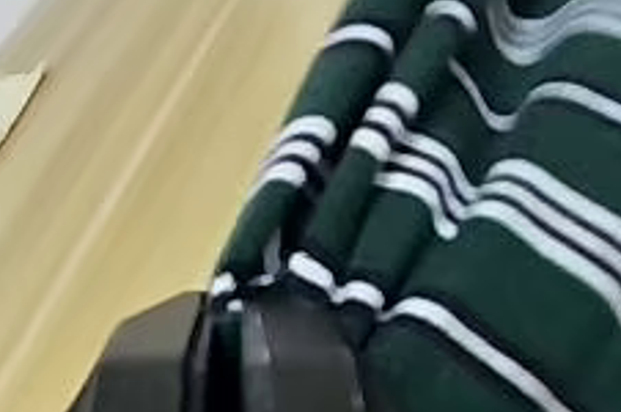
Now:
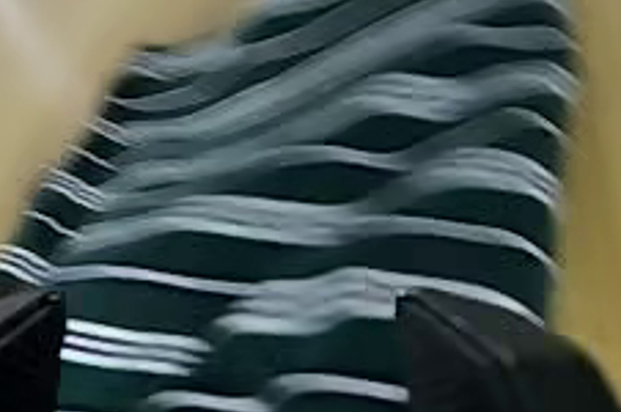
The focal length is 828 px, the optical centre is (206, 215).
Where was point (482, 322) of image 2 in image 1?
on the gripper
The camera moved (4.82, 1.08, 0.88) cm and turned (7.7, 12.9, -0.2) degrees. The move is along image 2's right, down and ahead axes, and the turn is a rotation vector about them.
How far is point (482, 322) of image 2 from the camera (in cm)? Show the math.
Match in image 1: it moves with the camera, so can't triangulate
Depth by eye ~ 8.1 cm
